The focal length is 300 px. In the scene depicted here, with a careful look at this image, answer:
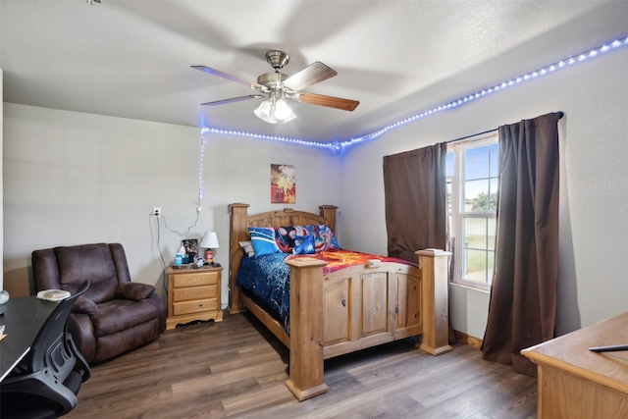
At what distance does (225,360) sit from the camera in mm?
2541

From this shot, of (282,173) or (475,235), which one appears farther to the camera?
(282,173)

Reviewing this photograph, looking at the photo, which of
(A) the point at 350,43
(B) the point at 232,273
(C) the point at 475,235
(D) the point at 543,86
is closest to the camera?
(A) the point at 350,43

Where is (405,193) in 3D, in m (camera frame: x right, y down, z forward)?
(1.05, -0.18, 3.41)

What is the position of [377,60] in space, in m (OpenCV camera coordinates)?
(0.46, -1.08, 2.14)

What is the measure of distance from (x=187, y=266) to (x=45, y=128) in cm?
206

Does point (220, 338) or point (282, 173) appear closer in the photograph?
point (220, 338)

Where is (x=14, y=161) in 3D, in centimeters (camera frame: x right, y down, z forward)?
(-303, -49, 300)

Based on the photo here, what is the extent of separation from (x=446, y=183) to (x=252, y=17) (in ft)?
7.81

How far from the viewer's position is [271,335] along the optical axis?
310 cm

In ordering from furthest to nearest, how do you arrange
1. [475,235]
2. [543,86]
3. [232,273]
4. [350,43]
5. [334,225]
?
[334,225], [232,273], [475,235], [543,86], [350,43]

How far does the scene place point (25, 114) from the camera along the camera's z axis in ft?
9.98

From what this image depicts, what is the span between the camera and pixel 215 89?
2.65 meters

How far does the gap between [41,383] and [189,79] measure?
2180mm

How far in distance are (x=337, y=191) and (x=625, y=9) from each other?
350 centimetres

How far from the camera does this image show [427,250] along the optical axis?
9.22ft

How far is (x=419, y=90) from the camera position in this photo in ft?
8.84

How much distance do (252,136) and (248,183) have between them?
64 centimetres

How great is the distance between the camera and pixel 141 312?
2748 mm

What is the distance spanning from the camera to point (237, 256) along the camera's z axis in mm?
3859

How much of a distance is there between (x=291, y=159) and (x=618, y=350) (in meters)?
3.87

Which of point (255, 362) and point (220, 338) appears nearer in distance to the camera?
point (255, 362)

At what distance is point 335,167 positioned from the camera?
474cm
